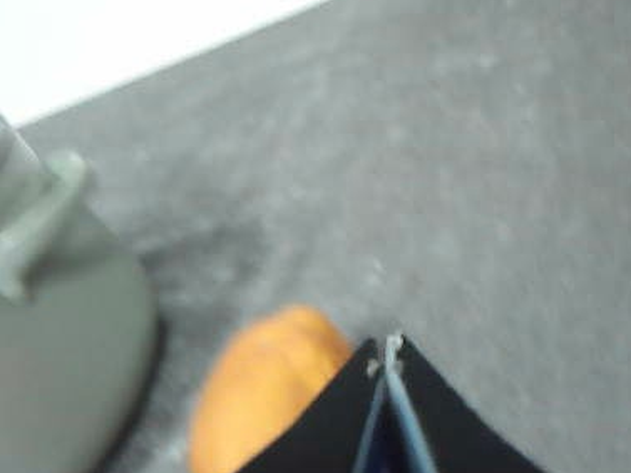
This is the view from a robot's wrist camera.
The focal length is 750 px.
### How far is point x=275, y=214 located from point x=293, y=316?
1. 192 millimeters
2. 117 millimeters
1

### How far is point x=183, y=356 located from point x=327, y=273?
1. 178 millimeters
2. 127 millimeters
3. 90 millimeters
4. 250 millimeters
3

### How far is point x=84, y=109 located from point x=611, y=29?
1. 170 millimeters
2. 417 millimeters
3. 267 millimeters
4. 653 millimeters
4

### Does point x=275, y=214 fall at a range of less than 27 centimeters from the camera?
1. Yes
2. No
2

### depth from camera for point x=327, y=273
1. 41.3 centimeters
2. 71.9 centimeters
1

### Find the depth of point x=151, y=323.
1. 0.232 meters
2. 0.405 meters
2

